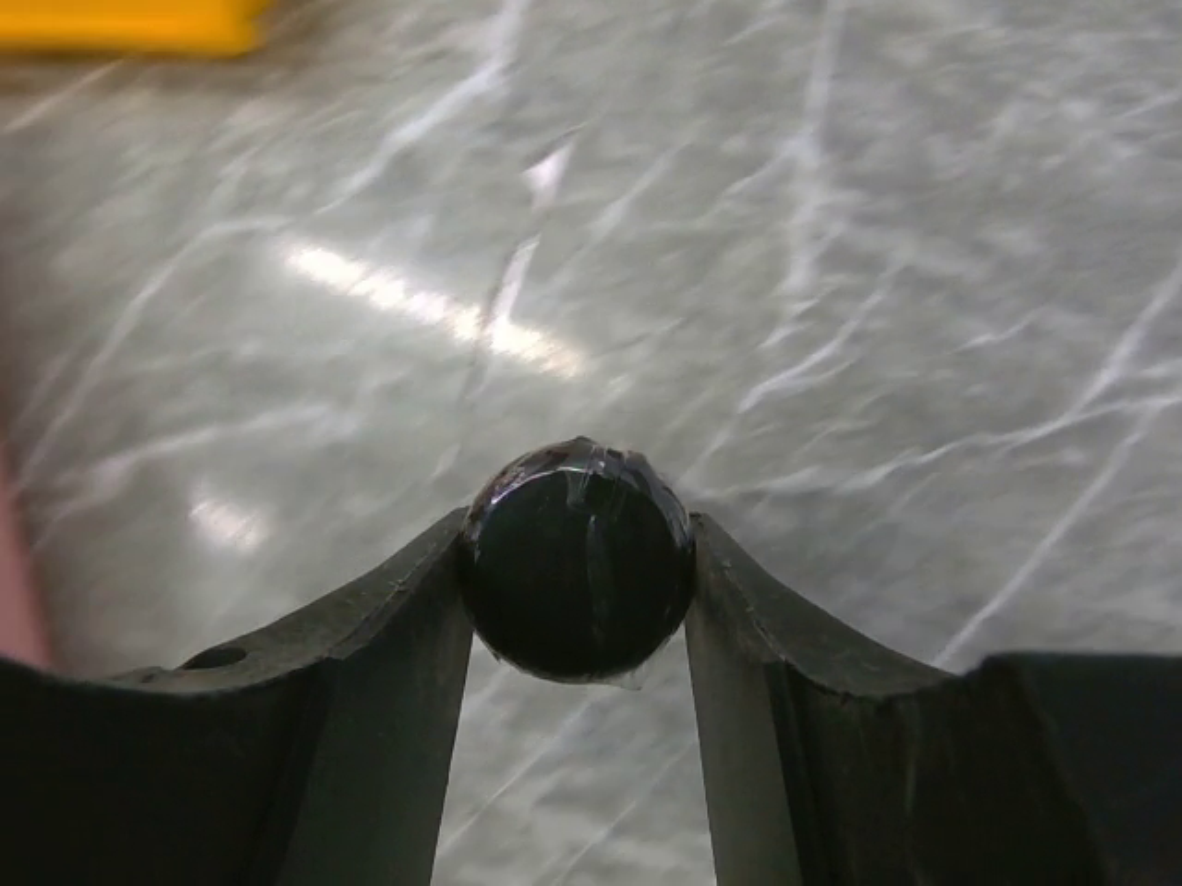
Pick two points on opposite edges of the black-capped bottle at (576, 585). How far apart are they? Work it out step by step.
Actual size ≈ 4.1 cm
Endpoints: (576, 438), (576, 682)
Size in pixels = 682 − 438 = 244 px
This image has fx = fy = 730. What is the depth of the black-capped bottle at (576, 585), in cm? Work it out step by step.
Depth = focal length × actual size / size in pixels = 730 × 4.1 / 244 = 12.3 cm
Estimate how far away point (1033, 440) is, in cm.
24.3
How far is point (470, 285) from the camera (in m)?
0.252
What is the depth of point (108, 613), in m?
0.259
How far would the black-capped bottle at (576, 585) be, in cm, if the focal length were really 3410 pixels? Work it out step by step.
Depth = focal length × actual size / size in pixels = 3410 × 4.1 / 244 = 57.3 cm
